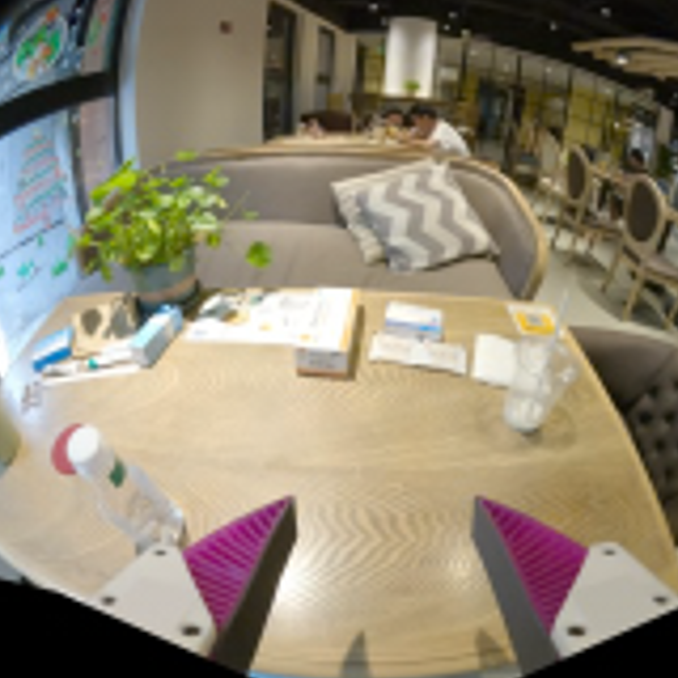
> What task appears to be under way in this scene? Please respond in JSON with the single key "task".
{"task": "A gripper with open jaws is positioned over a table holding assorted items, possibly in preparation for picking something up; the exact task is unclear."}
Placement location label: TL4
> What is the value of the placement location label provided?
The placement location label is TL4.
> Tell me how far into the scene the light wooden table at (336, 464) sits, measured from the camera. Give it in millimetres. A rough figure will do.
409
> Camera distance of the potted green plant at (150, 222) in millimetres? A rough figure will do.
516
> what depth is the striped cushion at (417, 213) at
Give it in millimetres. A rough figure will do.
1222
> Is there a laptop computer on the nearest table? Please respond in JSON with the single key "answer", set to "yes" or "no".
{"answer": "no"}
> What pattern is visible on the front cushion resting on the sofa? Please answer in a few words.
Grey and white zigzag chevrons
